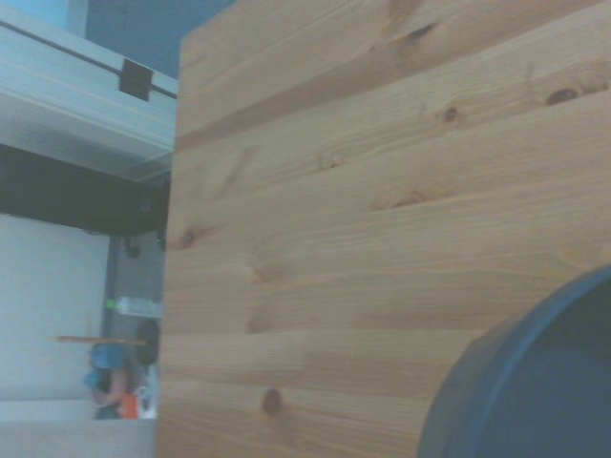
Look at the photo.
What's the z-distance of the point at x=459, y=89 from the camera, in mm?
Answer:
Roughly 429 mm
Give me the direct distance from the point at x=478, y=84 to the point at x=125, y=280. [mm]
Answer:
Roughly 2050 mm
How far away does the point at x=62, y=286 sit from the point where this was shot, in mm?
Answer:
Roughly 2058 mm
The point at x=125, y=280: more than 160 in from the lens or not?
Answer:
No
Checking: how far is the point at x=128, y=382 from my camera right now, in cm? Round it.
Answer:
Roughly 191 cm
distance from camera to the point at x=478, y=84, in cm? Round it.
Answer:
Roughly 42 cm
